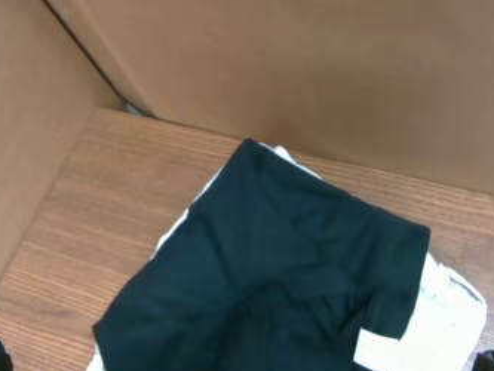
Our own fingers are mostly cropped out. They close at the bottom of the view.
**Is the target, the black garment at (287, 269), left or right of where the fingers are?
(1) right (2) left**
1

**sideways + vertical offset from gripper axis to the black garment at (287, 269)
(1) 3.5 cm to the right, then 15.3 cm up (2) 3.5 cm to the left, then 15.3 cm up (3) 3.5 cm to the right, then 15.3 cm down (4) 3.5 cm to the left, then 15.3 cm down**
3

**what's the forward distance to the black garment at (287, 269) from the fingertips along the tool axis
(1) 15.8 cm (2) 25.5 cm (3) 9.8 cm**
2

